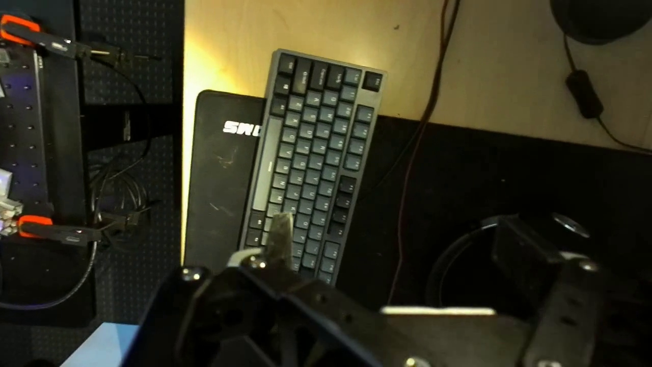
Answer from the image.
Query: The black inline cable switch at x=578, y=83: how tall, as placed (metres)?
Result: 0.015 metres
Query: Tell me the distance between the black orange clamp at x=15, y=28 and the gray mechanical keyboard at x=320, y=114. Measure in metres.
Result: 0.385 metres
